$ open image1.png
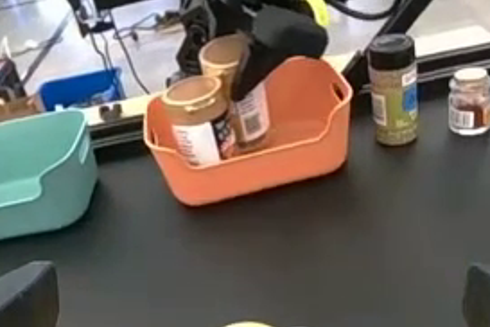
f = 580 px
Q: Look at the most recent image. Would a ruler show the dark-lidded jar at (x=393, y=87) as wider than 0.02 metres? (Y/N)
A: Y
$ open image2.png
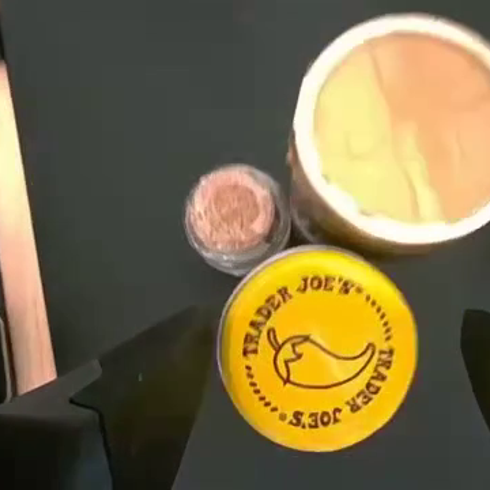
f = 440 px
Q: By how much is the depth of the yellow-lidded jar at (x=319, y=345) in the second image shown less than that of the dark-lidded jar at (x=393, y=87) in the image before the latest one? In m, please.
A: 0.467
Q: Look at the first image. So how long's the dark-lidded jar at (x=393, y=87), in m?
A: 0.115
